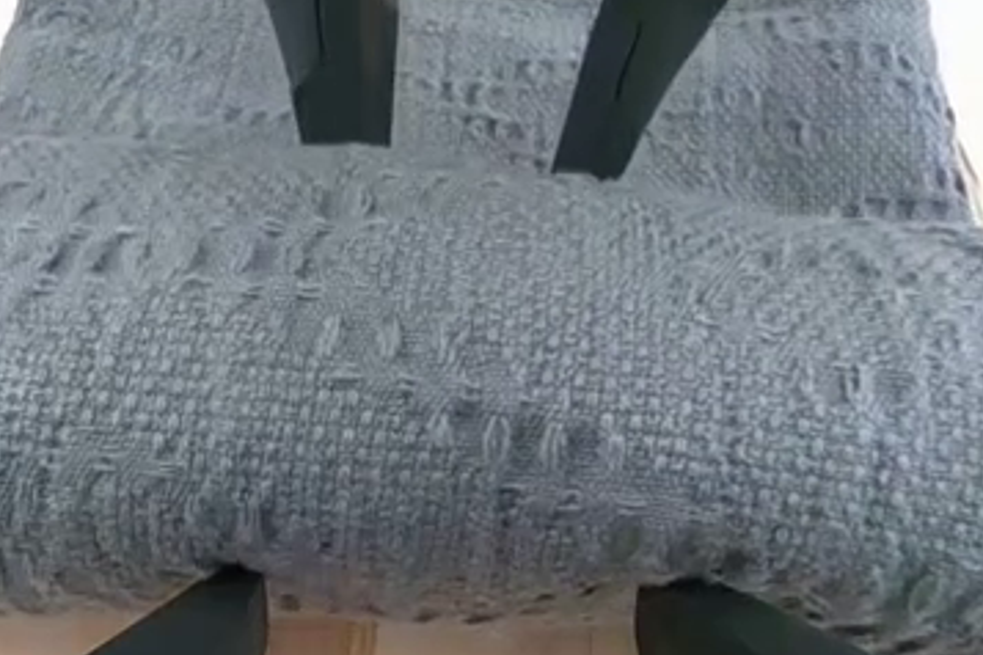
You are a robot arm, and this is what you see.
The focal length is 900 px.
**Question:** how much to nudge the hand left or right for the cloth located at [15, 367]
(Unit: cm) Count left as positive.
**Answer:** 4.9

